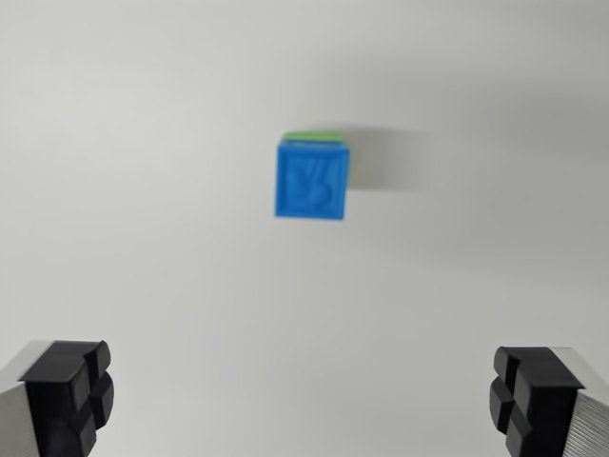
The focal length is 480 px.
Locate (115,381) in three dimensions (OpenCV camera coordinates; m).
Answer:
(-0.213, 0.164, 0.527)

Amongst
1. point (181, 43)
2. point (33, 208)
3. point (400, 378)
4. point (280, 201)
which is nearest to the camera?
point (280, 201)

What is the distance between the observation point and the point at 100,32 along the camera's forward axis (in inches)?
16.94

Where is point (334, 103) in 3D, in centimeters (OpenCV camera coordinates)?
(2.1, -11.7, 44.3)

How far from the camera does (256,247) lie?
0.483m

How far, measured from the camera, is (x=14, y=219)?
0.479 metres

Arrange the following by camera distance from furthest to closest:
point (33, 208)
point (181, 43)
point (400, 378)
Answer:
1. point (400, 378)
2. point (33, 208)
3. point (181, 43)

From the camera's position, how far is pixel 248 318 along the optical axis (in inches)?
19.86

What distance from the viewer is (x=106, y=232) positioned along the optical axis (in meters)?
0.481

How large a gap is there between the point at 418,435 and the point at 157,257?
1.130ft

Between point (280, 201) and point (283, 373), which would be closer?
point (280, 201)

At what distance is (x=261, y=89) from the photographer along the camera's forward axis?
0.441 m

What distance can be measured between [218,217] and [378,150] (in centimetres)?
16.8

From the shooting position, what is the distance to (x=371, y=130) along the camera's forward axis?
1.476 ft

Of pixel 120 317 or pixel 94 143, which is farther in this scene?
pixel 120 317

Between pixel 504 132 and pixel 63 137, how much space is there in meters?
0.412

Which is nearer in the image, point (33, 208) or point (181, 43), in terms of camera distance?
point (181, 43)

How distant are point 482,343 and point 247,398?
259mm

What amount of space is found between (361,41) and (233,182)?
0.174 m

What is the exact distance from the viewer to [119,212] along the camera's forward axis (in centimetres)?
47.5

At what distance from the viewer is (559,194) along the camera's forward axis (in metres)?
0.464

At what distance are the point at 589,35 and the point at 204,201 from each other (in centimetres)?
37.9

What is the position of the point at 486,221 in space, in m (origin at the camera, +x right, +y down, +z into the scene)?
(0.171, -0.009, 0.472)
